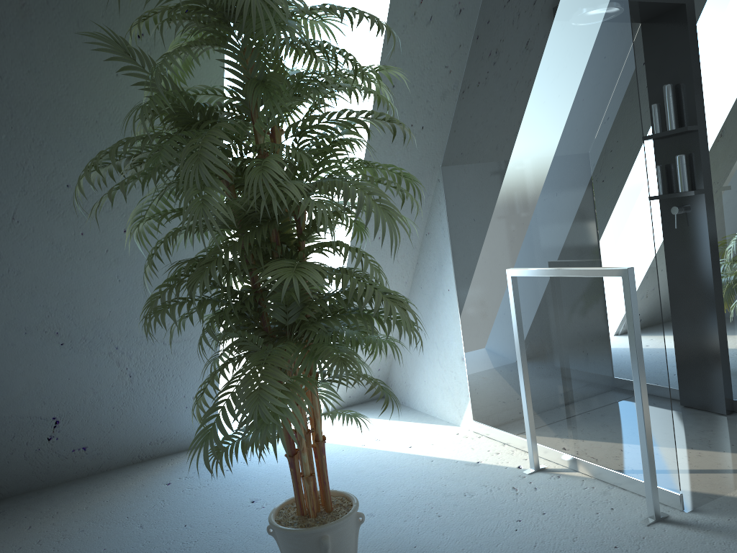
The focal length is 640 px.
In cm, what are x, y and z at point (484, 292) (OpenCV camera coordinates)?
(55, 8, 302)

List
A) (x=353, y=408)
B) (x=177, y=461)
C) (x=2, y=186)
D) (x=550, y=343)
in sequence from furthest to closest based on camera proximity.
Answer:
(x=353, y=408), (x=177, y=461), (x=550, y=343), (x=2, y=186)

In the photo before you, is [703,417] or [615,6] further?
[703,417]

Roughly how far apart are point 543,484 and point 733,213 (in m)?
1.53

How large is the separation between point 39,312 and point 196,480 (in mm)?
1098

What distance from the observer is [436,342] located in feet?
11.4

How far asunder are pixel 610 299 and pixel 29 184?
7.15ft

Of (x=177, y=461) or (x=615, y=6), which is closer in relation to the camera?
(x=615, y=6)

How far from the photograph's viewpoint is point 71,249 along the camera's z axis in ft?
8.49

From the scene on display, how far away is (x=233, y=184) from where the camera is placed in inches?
75.3

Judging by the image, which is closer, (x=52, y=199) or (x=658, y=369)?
(x=658, y=369)

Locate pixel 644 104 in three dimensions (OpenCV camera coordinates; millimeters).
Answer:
(1405, -874, 3249)

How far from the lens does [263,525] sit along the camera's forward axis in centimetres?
252

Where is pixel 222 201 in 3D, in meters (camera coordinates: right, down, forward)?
(-0.36, -0.18, 1.56)

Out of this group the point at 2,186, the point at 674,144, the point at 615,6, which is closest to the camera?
the point at 615,6

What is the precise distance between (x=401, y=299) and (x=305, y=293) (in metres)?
0.33

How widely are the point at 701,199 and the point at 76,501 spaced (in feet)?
10.8

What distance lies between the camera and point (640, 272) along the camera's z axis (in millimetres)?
2194

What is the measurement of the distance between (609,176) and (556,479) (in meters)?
1.22

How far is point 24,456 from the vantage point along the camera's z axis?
10.3 ft

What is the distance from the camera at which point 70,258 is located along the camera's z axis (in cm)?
261

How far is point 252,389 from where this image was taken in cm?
153

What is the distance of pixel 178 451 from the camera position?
3625 millimetres
